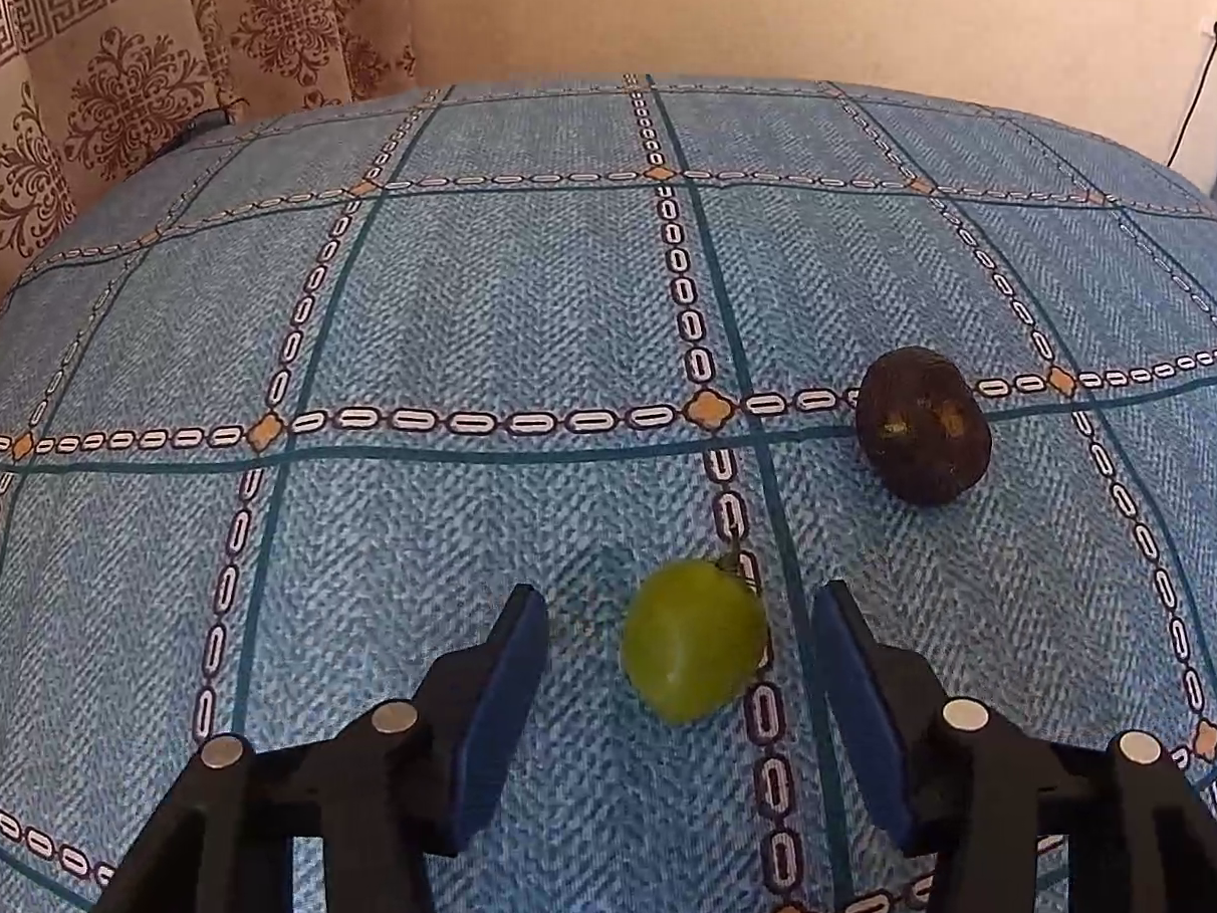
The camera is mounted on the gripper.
A person faces the camera. To push the dark brown round fruit at 923,425 toward the small green fruit at 694,629, which way should they slide it, their left or right?
right
Suppose the small green fruit at 694,629 gets towed away from the dark brown round fruit at 923,425. Which side of the small green fruit at 694,629 is at the front, left or right?
left
Between saying the blue checked cloth at 347,376 is on the photo's right and saying it is on the photo's left, which is the mistake, the first or the second?
the first
